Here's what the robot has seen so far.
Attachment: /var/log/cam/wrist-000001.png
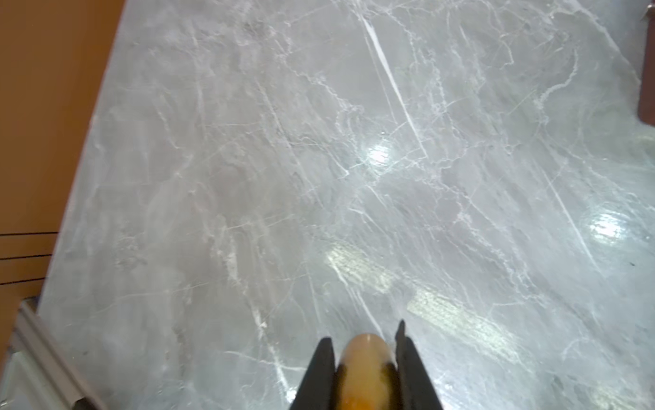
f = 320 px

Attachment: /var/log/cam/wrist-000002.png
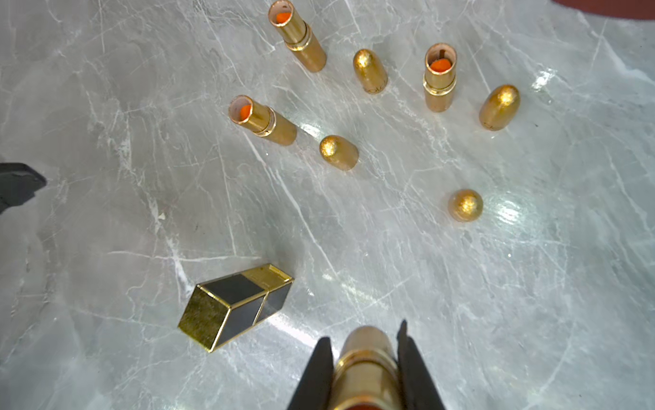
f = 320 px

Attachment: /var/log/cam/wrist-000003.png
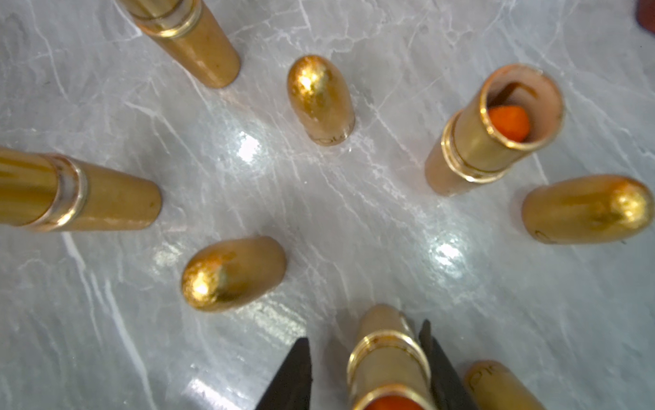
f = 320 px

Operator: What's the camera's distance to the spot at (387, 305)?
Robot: About 111 millimeters.
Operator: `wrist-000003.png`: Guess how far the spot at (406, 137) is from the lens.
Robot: 117 millimeters.
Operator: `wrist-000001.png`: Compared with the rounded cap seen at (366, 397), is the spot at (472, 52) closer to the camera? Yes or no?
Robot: No
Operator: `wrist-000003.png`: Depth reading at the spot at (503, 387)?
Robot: That's 90 millimeters.
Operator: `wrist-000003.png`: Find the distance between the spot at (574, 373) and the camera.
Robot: The spot at (574, 373) sits about 102 millimeters away.
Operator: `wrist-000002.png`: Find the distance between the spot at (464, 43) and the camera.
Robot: It's roughly 204 millimeters from the lens.
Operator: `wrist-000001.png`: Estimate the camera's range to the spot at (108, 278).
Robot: Looks like 453 millimeters.
